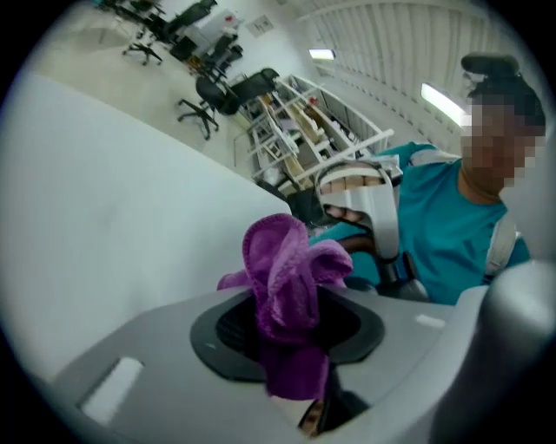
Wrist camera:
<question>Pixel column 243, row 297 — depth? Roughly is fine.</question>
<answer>8 cm</answer>
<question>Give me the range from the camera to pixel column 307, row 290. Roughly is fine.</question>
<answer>9 cm</answer>
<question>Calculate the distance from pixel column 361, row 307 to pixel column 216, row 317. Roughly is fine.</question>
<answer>8 cm</answer>
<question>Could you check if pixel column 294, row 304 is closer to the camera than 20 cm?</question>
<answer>yes</answer>
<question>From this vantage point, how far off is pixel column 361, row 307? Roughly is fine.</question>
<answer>6 cm</answer>
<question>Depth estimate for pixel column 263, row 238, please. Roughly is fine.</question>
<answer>10 cm</answer>
